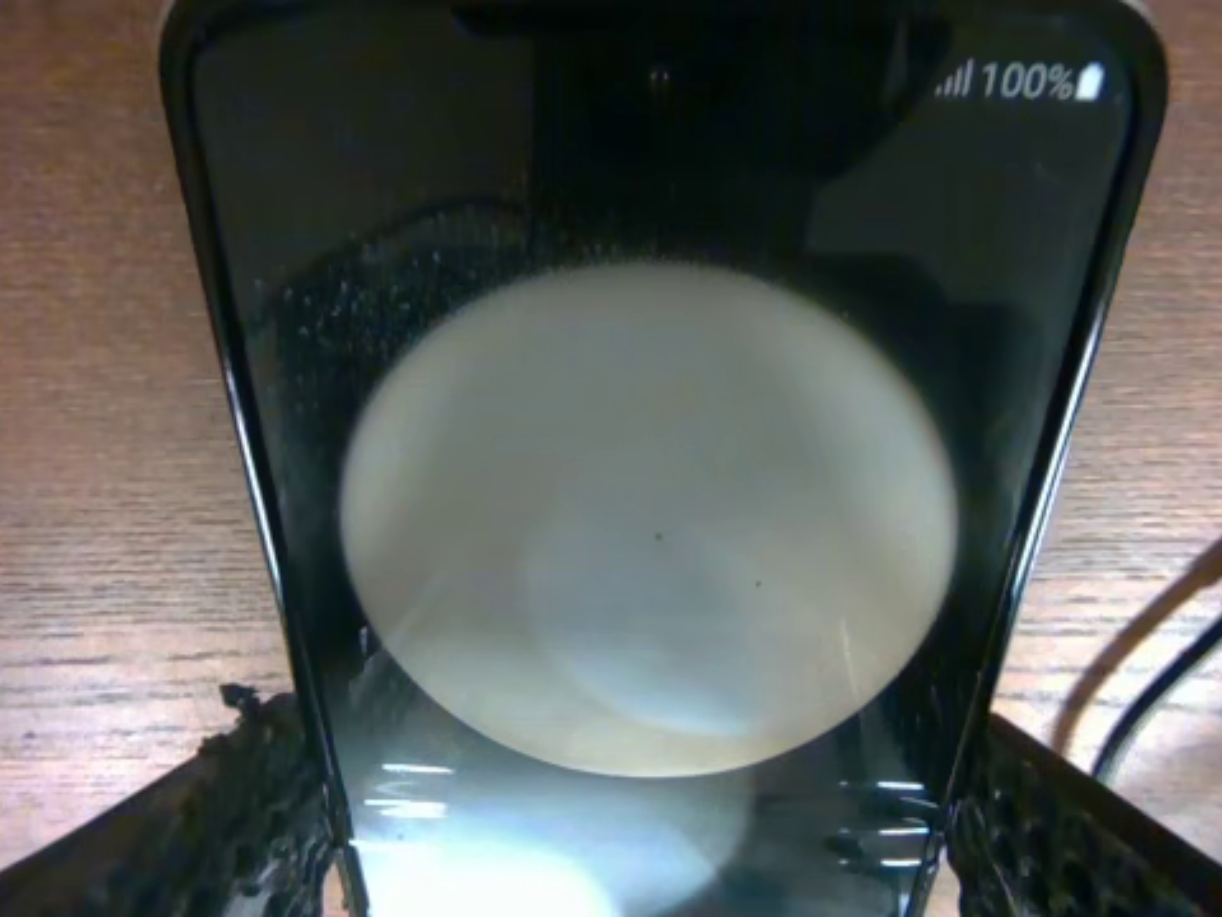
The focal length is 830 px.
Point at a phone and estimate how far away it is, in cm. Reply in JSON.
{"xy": [871, 161], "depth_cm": 6.0}
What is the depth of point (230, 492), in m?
0.18
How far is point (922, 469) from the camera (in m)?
0.07
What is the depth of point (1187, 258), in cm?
16.1
